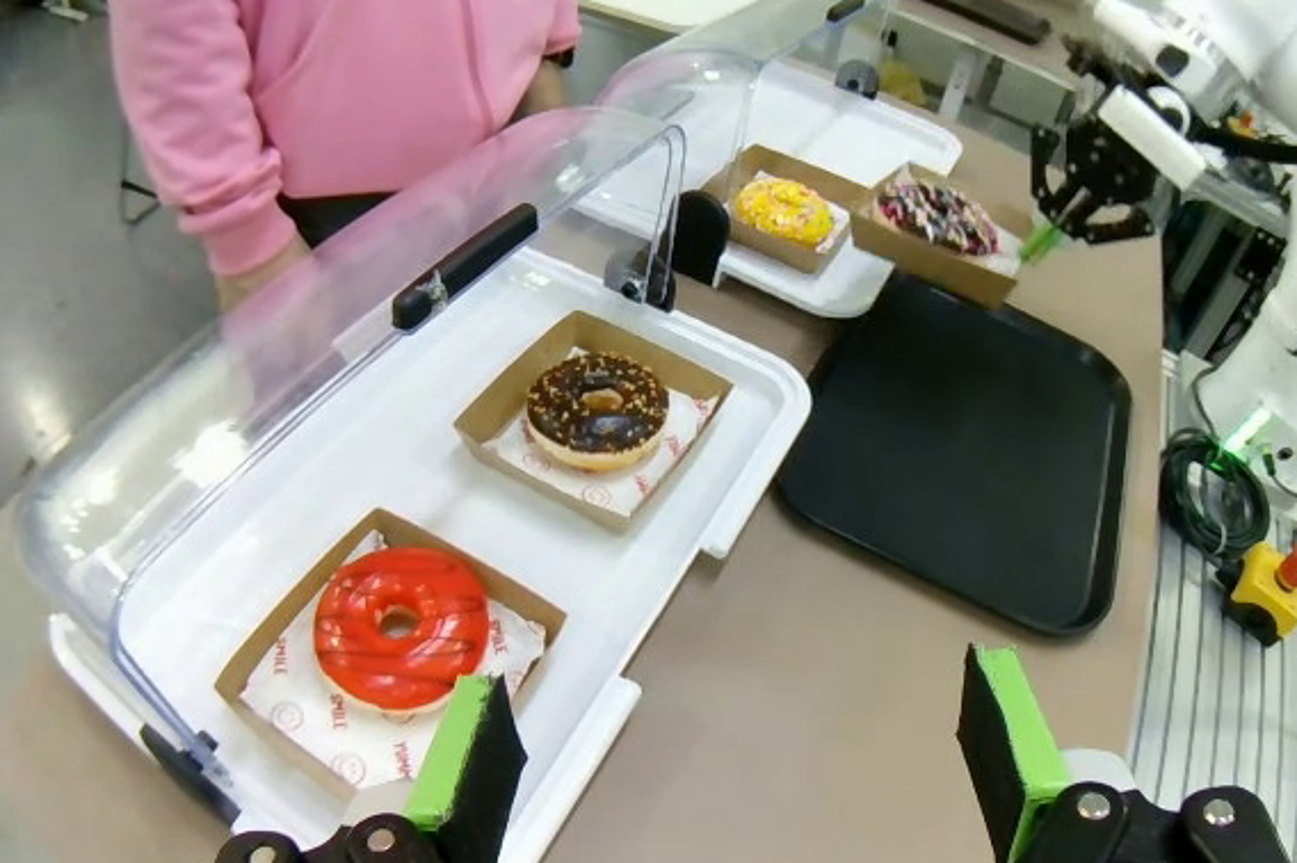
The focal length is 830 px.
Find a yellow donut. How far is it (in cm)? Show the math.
Pixel: (786, 208)
Edge pixels: (740, 193), (833, 224)
Size in pixels = sqrt((833 - 740)^2 + (224 - 193)^2) = 98 px
Real size: about 9.1 cm
Distance from the camera = focal length * real size / size in pixels = 830 * 9.1 / 98 = 77.1 cm
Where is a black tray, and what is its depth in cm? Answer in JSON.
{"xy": [962, 444], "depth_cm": 62.0}
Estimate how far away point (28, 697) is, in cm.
35.1
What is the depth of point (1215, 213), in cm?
180.6
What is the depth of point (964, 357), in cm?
69.5
